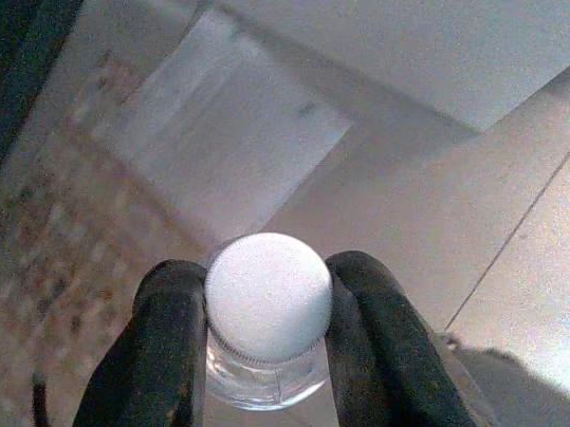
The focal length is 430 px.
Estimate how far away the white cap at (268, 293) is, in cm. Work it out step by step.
Real size ≈ 2.6 cm
Edges: (268, 233), (268, 361)
Size in the image = 361 - 233 = 128 px
Distance = focal length × real size / size in the image = 430 × 2.6 / 128 = 8.7 cm
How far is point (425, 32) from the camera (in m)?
0.435
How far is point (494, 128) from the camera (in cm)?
58.8
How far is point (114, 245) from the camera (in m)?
0.724
